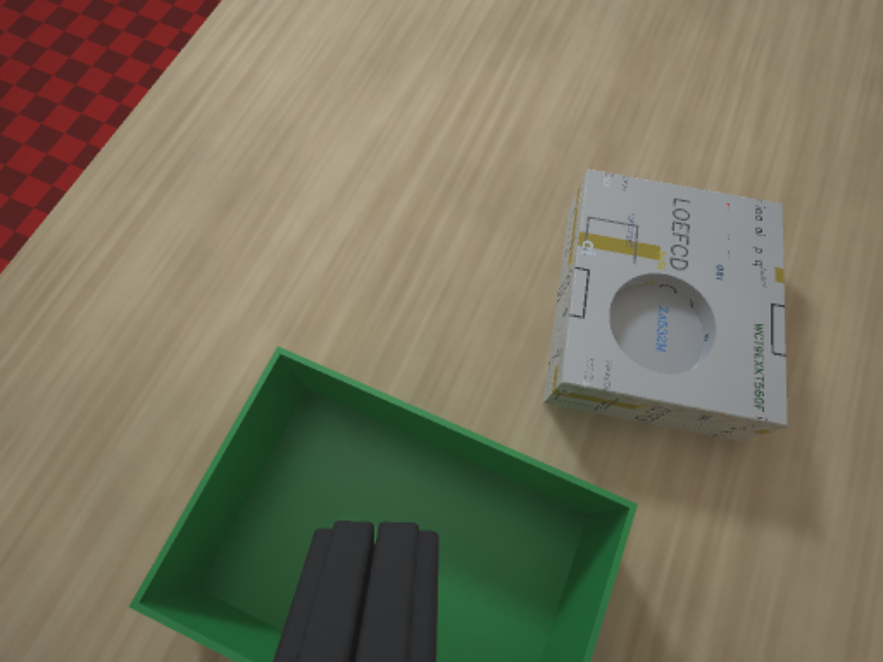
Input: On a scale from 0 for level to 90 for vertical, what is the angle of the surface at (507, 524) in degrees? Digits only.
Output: 0
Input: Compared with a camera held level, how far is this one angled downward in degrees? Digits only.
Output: 70
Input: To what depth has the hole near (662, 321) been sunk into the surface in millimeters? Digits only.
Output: 11
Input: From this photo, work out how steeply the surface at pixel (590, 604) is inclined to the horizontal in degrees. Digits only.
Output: 90
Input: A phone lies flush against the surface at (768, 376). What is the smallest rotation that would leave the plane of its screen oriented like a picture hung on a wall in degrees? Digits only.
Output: 90
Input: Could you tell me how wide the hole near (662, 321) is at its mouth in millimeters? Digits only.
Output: 41
